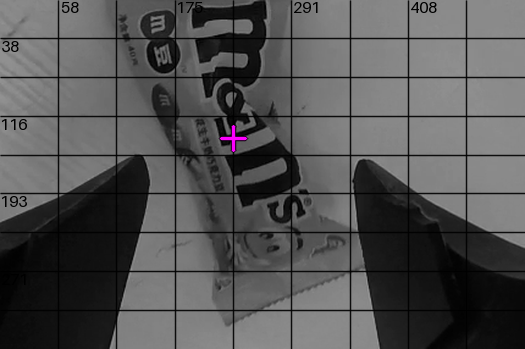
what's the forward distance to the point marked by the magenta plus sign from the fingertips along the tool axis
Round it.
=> About 1 cm.
